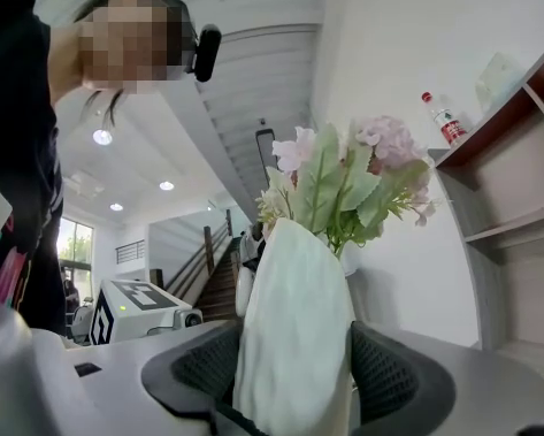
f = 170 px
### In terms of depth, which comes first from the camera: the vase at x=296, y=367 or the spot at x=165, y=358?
The spot at x=165, y=358

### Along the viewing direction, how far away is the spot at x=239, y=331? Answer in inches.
Approximately 3.1 in

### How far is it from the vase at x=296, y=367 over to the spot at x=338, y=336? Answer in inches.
Approximately 1.0 in

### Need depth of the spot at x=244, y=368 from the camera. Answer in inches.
Approximately 2.6 in

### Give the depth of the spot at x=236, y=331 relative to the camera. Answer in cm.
Approximately 7.7 cm

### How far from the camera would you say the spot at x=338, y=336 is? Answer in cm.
Approximately 7.1 cm

